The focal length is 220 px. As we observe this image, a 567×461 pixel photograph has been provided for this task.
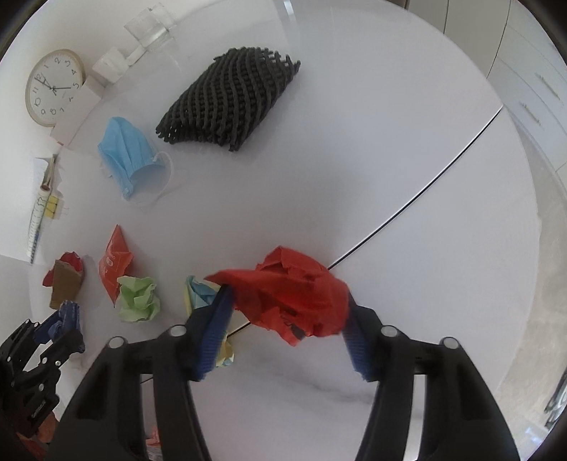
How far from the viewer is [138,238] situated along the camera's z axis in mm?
183

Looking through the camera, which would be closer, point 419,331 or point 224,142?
point 419,331

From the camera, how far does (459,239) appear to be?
0.113m

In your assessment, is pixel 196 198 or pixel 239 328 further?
pixel 196 198

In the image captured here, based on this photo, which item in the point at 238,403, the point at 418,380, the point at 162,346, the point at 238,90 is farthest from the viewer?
the point at 238,90

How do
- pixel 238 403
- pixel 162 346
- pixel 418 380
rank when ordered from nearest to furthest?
1. pixel 162 346
2. pixel 418 380
3. pixel 238 403

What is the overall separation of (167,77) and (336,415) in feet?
1.514

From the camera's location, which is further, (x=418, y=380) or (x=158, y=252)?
(x=158, y=252)

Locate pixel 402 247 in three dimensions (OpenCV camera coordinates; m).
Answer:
(0.074, 0.010, 0.123)

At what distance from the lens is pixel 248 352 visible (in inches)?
5.22

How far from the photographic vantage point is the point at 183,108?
0.562 ft

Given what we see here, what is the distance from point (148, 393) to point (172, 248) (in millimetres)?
155

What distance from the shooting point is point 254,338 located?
0.440 feet

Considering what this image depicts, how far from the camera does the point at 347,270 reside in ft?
0.424

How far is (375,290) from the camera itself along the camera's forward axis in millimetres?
122

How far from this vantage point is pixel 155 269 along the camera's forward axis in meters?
0.169

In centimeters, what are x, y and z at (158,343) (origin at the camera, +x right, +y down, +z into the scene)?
(-4.7, 4.2, 6.5)

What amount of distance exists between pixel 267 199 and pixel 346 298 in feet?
0.299

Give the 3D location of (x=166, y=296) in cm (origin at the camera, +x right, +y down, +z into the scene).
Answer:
(-9.7, 5.4, 15.9)

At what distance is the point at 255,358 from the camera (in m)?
0.130

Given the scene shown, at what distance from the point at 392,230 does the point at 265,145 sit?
0.113 metres

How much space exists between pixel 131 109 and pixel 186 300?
1.138 ft

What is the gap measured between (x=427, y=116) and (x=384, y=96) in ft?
0.135
